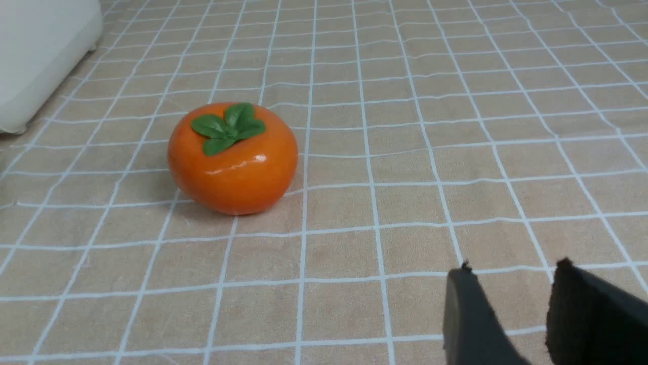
* **point column 570, row 235 depth value:** 11.3 inches
* **point column 328, row 292 depth from viewpoint:** 10.6 inches
* **camera range to point column 520, row 119:** 15.1 inches
* **point column 403, row 301 / point column 3, row 153 distance:** 14.6 inches
* **real distance point column 594, row 351 to point column 570, row 235:** 8.8 inches
* **depth at point column 594, row 351:** 3.5 inches
* **depth reading for point column 403, row 301:** 10.3 inches
* **point column 80, row 257 camera distance:** 12.1 inches
